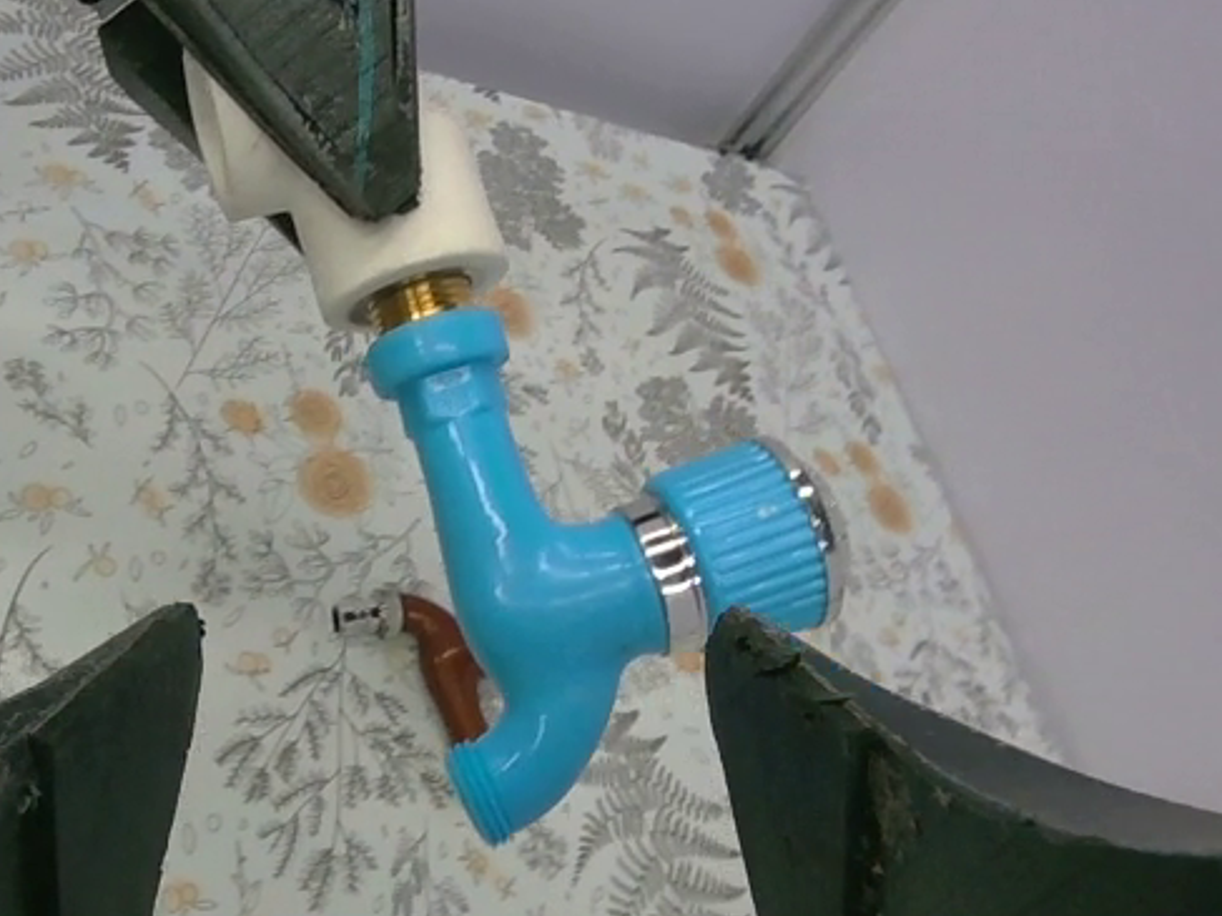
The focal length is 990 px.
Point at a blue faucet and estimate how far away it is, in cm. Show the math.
Position in the image: (555, 601)
Edge pixels: (451, 581), (823, 507)
Span in pixels = sqrt((823 - 451)**2 + (581 - 507)**2) = 379 px
Physical span ~ 6.8 cm
Distance = focal length * physical span / span in pixels = 990 * 6.8 / 379 = 17.8 cm
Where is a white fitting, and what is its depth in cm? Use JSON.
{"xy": [450, 234], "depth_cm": 17.4}
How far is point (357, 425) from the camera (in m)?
0.51
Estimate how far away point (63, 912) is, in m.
0.10
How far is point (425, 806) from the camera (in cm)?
42.7
